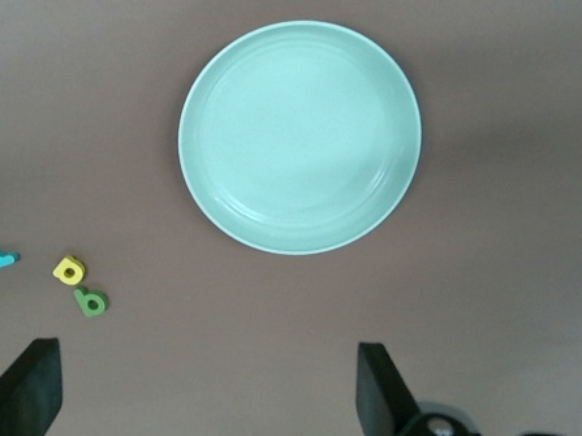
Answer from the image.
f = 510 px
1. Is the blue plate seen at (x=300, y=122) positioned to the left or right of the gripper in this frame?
Right.
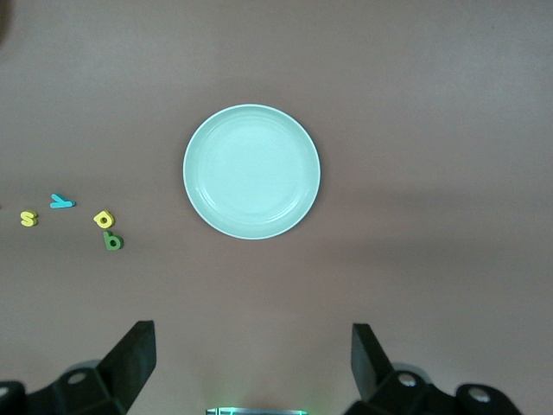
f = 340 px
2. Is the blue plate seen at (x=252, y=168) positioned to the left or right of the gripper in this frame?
Left.
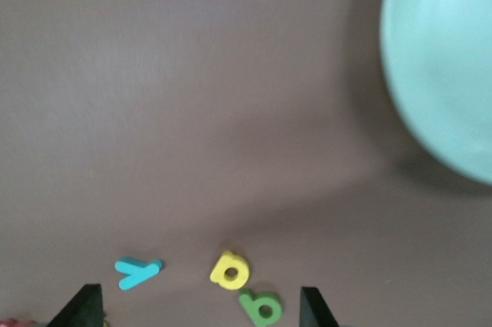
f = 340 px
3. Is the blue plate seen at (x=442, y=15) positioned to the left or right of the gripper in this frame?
Right.
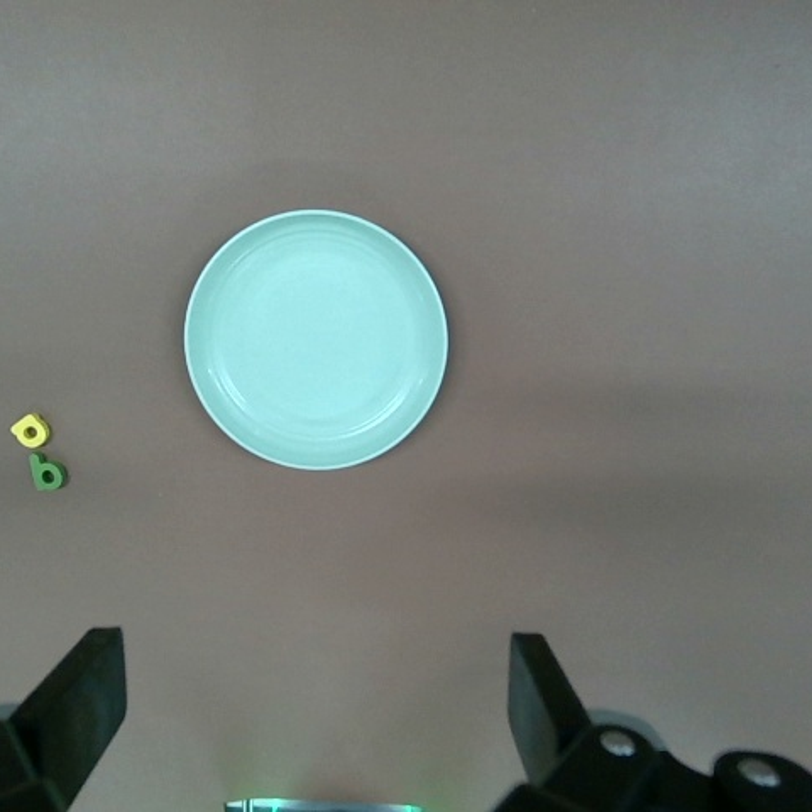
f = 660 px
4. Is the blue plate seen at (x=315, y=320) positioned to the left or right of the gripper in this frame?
Left.
